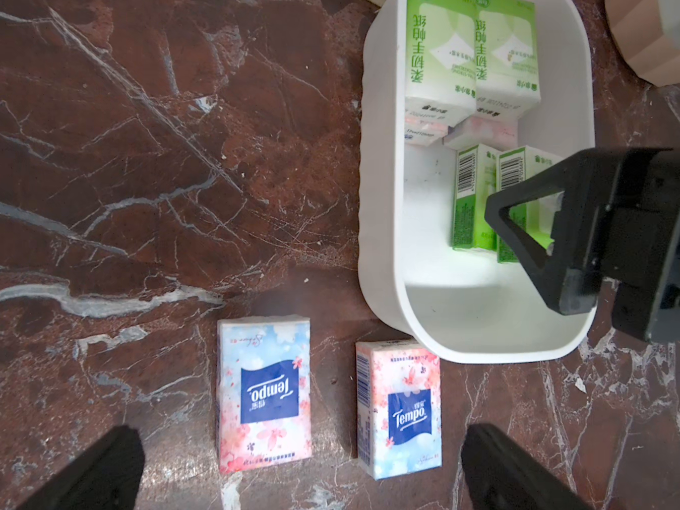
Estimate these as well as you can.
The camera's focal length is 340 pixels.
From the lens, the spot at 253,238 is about 21 centimeters away.
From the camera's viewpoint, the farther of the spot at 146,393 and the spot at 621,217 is the spot at 146,393.
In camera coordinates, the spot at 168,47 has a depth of 19 centimeters.
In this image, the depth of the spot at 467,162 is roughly 27 centimeters.
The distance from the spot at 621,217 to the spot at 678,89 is 45 centimeters.
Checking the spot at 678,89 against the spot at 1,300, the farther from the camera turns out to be the spot at 678,89.
